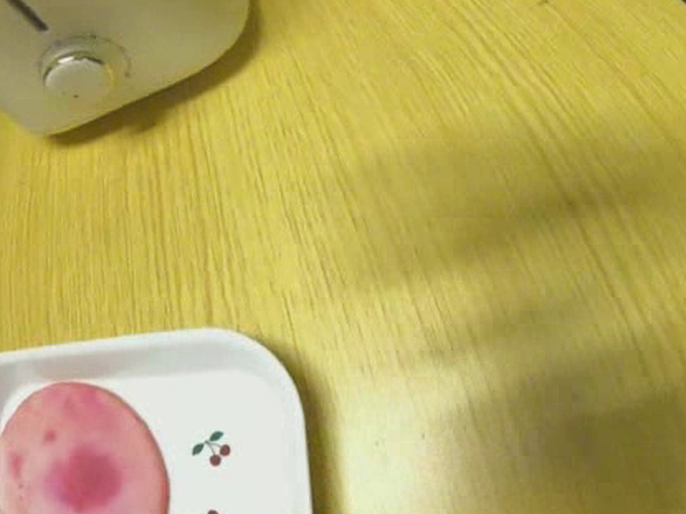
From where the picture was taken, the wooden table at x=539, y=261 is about 14.8cm away.
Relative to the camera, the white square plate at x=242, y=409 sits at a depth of 15.3cm.
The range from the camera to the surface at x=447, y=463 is 12.9cm.
